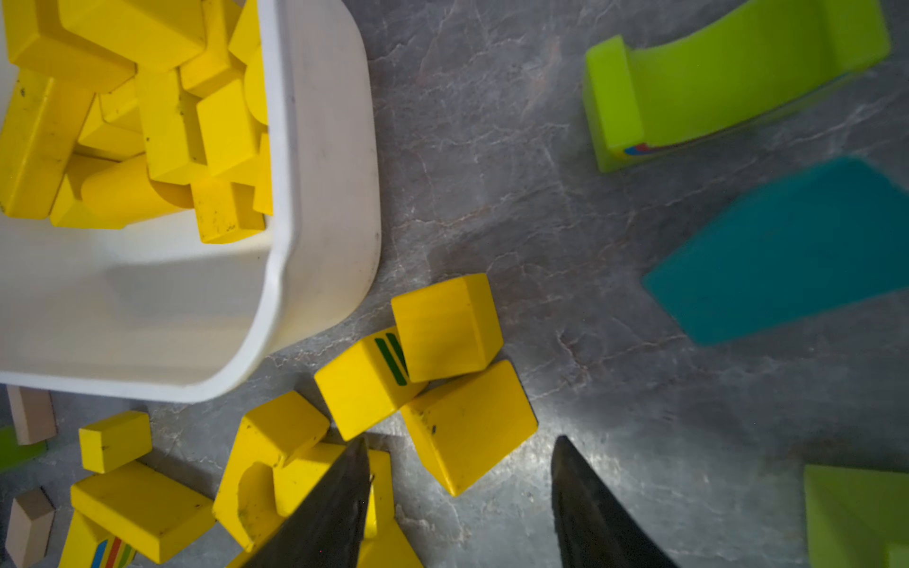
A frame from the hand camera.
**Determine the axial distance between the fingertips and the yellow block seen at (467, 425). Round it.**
The yellow block seen at (467, 425): 2 cm.

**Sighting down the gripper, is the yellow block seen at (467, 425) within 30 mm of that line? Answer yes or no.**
yes

